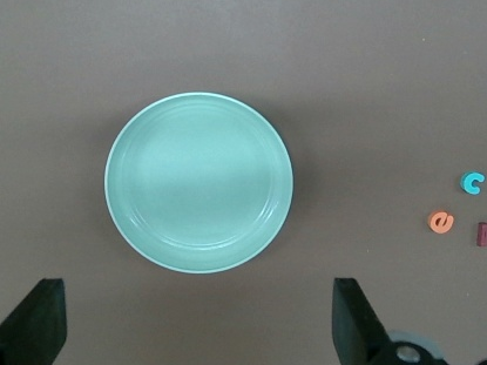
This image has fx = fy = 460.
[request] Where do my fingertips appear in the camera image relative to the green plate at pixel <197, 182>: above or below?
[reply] below
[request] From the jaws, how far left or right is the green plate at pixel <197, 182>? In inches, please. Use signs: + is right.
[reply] -1
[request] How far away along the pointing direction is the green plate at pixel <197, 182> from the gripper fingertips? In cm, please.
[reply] 34
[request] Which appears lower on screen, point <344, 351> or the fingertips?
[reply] point <344, 351>
